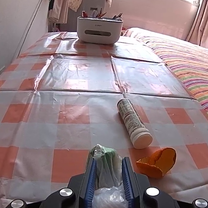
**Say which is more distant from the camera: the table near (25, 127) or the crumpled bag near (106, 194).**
the table

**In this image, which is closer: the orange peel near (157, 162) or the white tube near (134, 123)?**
the orange peel

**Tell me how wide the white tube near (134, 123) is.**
approximately 1.1 inches

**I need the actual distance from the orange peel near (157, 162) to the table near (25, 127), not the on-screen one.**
approximately 8.5 inches

